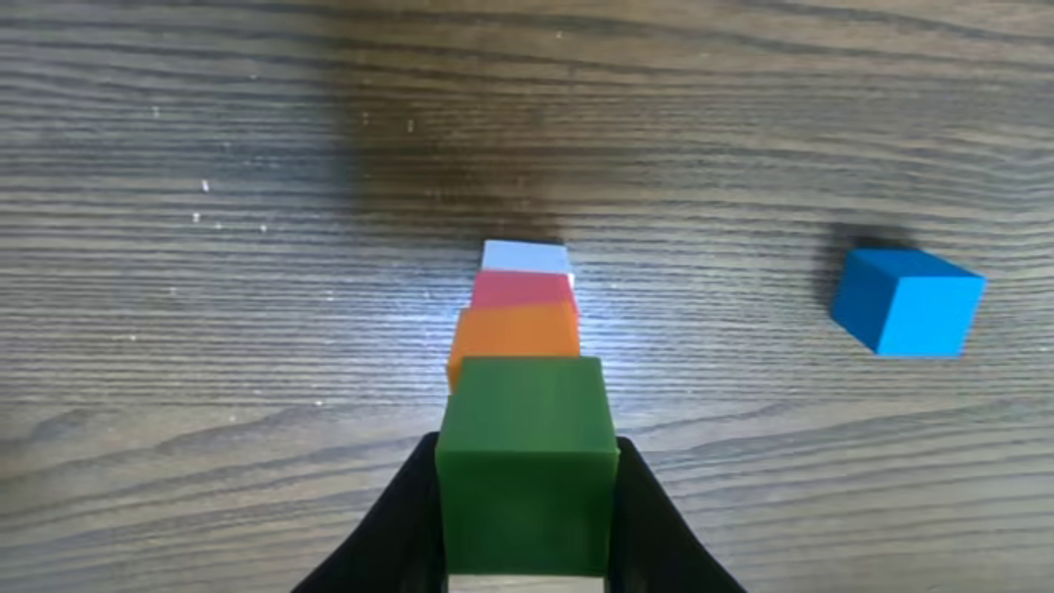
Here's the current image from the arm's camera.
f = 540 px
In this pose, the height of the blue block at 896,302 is 27 mm.
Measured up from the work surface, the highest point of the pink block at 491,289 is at 52 mm.
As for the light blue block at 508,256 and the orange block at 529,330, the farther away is the light blue block.
